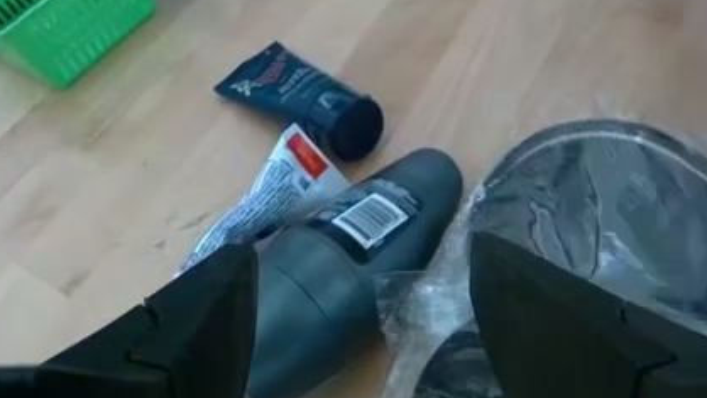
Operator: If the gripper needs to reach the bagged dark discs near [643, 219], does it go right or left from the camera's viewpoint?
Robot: Right.
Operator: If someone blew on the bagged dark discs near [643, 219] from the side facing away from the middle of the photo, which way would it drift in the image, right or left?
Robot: Left.
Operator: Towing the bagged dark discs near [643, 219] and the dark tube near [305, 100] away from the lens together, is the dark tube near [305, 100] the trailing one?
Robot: No.
